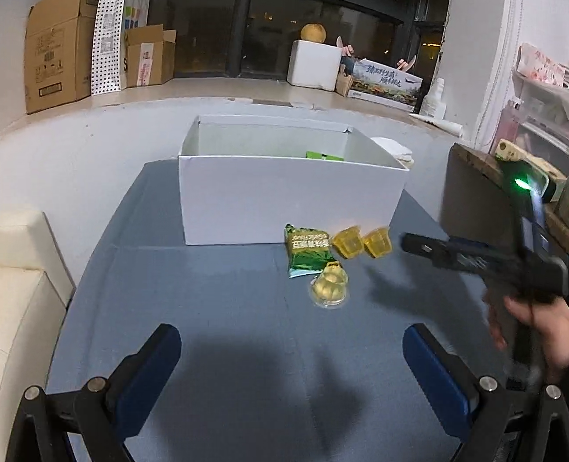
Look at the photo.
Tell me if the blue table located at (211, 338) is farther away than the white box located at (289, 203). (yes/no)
No

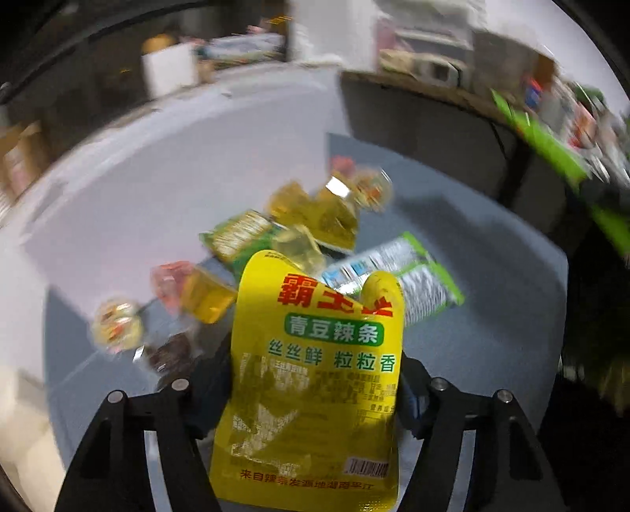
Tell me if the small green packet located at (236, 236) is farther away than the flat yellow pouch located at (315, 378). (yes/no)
Yes

